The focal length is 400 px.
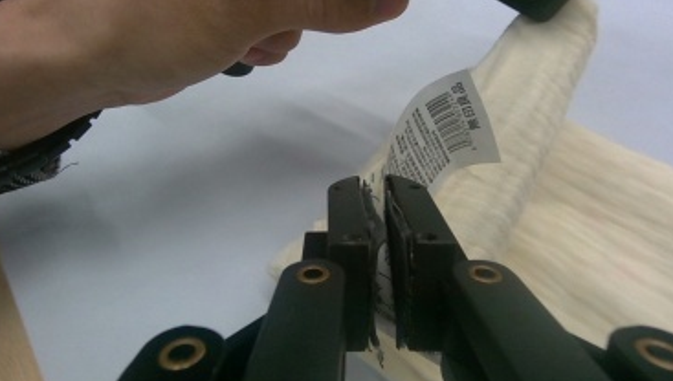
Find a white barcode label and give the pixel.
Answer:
(442,127)

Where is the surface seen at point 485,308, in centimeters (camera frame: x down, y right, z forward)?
(1.8, 2.3, 6.1)

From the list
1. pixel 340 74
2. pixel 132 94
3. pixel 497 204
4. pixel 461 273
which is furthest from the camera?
pixel 340 74

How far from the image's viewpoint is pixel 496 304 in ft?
0.203

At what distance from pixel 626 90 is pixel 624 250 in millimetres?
103

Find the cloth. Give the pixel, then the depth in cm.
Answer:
(593, 233), 17.0 cm

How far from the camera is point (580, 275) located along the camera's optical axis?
0.160 meters

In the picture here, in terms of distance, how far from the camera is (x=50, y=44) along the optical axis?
0.489 ft

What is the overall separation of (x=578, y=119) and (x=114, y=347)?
10.08 inches

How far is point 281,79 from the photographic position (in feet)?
0.935

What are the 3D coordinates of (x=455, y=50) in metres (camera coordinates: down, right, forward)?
(-0.095, 0.081, 0.268)

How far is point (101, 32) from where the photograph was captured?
0.143 m

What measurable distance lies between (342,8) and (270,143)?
12.0 centimetres

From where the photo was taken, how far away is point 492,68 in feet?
0.507

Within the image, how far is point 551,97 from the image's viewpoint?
147mm

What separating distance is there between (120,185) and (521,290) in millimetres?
247

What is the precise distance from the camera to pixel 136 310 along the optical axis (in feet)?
0.630

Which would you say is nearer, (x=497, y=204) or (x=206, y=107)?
(x=497, y=204)

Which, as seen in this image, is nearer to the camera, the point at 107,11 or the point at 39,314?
the point at 107,11
